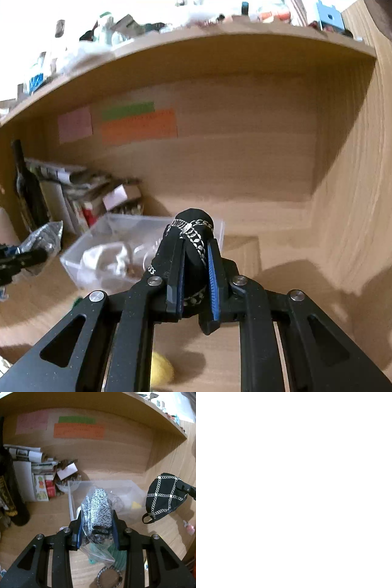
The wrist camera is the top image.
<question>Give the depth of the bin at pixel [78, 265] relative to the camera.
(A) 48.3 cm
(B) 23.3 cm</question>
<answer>(B)</answer>
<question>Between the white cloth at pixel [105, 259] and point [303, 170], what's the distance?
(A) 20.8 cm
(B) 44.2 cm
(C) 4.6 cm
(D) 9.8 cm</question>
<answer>(B)</answer>
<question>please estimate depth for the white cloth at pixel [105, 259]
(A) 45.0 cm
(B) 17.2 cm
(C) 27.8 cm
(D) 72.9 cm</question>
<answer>(C)</answer>
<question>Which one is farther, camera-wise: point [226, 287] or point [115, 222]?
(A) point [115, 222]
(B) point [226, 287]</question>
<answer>(A)</answer>
